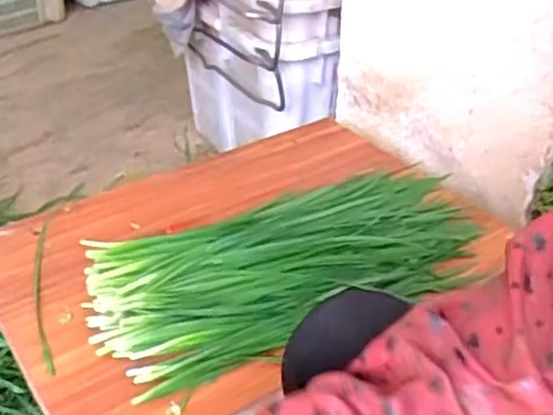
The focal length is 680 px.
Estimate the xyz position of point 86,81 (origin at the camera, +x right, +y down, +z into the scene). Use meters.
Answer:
(-0.449, -0.298, 1.591)

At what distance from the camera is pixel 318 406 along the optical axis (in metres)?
0.314

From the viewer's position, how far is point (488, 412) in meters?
0.311

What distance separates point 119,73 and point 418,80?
91.1 centimetres

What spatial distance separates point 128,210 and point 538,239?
0.552m

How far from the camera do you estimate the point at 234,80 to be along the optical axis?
3.870ft

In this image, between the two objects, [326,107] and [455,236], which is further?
[326,107]

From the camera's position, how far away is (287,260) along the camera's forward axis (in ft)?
2.188

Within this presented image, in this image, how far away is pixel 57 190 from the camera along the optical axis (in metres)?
1.343

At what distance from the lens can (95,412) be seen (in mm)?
572

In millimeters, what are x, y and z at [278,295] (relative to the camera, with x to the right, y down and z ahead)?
(2, 85, 655)

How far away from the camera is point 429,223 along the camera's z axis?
78.0 cm

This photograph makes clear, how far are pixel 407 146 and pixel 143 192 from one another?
416 mm

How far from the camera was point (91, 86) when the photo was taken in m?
1.593

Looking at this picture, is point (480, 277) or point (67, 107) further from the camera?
point (67, 107)

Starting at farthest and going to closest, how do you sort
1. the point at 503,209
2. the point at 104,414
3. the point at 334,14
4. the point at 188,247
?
the point at 334,14 → the point at 503,209 → the point at 188,247 → the point at 104,414

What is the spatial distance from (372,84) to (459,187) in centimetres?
22.6

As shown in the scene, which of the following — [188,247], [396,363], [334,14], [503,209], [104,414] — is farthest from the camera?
[334,14]

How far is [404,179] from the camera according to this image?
85.5 cm

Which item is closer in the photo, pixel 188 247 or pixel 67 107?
pixel 188 247

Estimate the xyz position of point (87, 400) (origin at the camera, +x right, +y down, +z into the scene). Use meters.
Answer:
(-0.166, 0.169, 0.582)

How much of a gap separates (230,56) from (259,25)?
0.241 ft

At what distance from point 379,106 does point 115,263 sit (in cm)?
55.5
